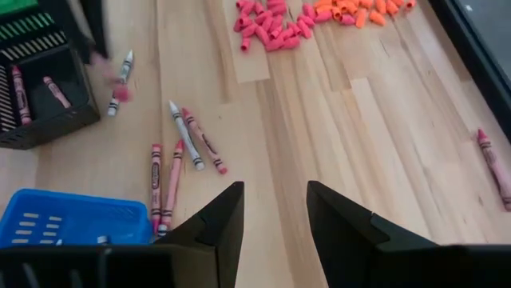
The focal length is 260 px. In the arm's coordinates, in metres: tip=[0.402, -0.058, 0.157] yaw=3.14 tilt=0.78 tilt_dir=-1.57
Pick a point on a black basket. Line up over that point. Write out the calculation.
Black basket: at (36, 49)
Going straight down, the gripper lands at: (264, 231)
Offset right in the picture ~ -0.285 m
Offset up in the picture ~ 0.215 m
Picture right, in the arm's axes = (cos(yaw), sin(yaw)) = (cos(3.14), sin(3.14)) = (-1.000, 0.002)
Picture up, in the arm's axes = (-sin(yaw), cos(yaw)) = (-0.002, -1.000)
Move = offset right * picture right + offset up * picture up = -0.285 * (-1.000, 0.002) + 0.215 * (-0.002, -1.000) = (0.285, -0.216) m
Target = tip + move = (0.402, -0.058) + (0.285, -0.216) = (0.687, -0.274) m
Distance to move = sqrt(0.285**2 + (-0.216)**2) = 0.358 m
Lined up before the move (within 0.02 m)? 0.358 >= 0.02, so no
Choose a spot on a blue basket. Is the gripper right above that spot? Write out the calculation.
Blue basket: at (49, 216)
Going straight down, the gripper lands at: (264, 231)
Offset right in the picture ~ -0.199 m
Offset up in the picture ~ 0.009 m
Picture right, in the arm's axes = (cos(yaw), sin(yaw)) = (cos(3.14), sin(3.14)) = (-1.000, 0.002)
Picture up, in the arm's axes = (-sin(yaw), cos(yaw)) = (-0.002, -1.000)
Move = offset right * picture right + offset up * picture up = -0.199 * (-1.000, 0.002) + 0.009 * (-0.002, -1.000) = (0.199, -0.009) m
Target = tip + move = (0.402, -0.058) + (0.199, -0.009) = (0.601, -0.067) m
Distance to move = sqrt(0.199**2 + (-0.009)**2) = 0.199 m
Lined up (within 0.02 m)? 0.199 >= 0.02, so no
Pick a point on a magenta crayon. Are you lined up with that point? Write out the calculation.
Magenta crayon: at (190, 120)
Going straight down, the gripper lands at: (264, 231)
Offset right in the picture ~ -0.083 m
Offset up in the picture ~ 0.119 m
Picture right, in the arm's axes = (cos(yaw), sin(yaw)) = (cos(3.14), sin(3.14)) = (-1.000, 0.002)
Picture up, in the arm's axes = (-sin(yaw), cos(yaw)) = (-0.002, -1.000)
Move = offset right * picture right + offset up * picture up = -0.083 * (-1.000, 0.002) + 0.119 * (-0.002, -1.000) = (0.083, -0.119) m
Target = tip + move = (0.402, -0.058) + (0.083, -0.119) = (0.485, -0.177) m
Distance to move = sqrt(0.083**2 + (-0.119)**2) = 0.145 m
Lined up (within 0.02 m)? 0.145 >= 0.02, so no
